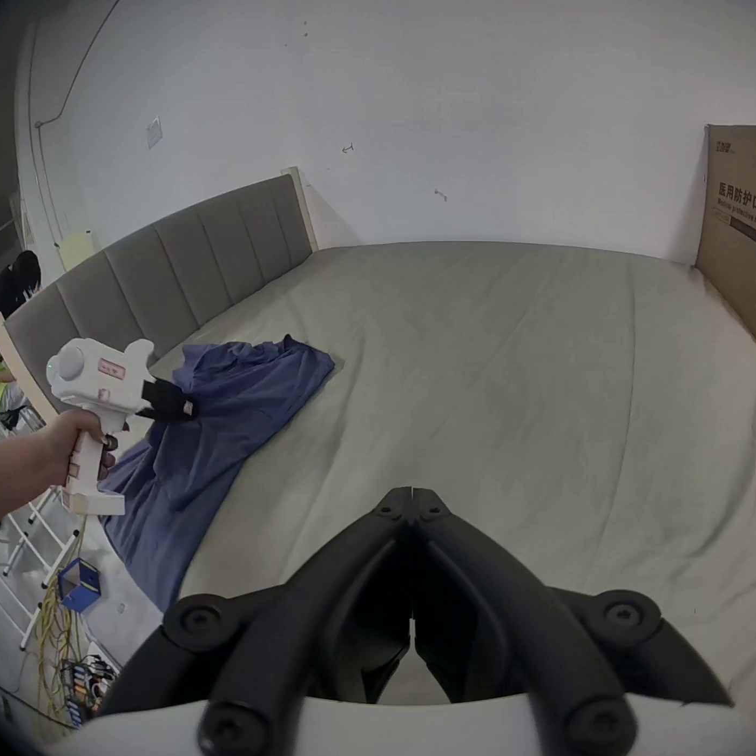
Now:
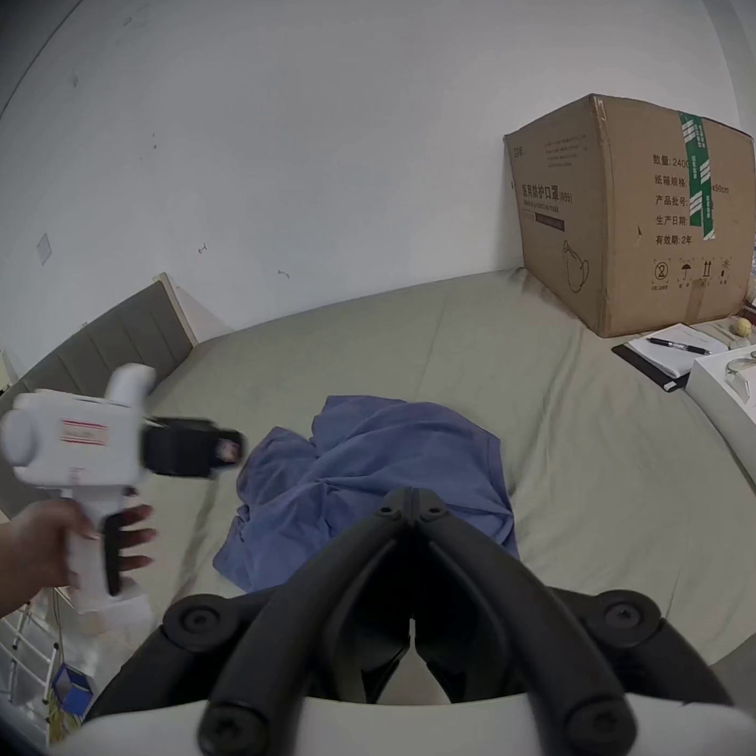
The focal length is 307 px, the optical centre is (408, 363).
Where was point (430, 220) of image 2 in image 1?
[618, 184]
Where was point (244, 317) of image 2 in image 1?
[380, 232]
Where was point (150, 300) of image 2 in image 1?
[275, 191]
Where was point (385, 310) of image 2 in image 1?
[562, 266]
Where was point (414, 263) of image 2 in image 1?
[590, 224]
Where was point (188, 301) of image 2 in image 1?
[316, 202]
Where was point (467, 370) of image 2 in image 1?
[679, 366]
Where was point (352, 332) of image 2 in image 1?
[529, 279]
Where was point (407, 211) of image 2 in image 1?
[597, 166]
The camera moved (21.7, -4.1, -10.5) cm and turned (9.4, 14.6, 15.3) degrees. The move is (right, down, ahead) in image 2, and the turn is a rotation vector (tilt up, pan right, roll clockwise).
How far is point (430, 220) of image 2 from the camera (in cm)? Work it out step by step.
Match in image 1: (618, 184)
Lens distortion: too large to triangulate
Estimated depth ≈ 102.6 cm
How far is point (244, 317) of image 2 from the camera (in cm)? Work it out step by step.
Match in image 1: (380, 232)
Lens distortion: too large to triangulate
Estimated depth ≈ 121.6 cm
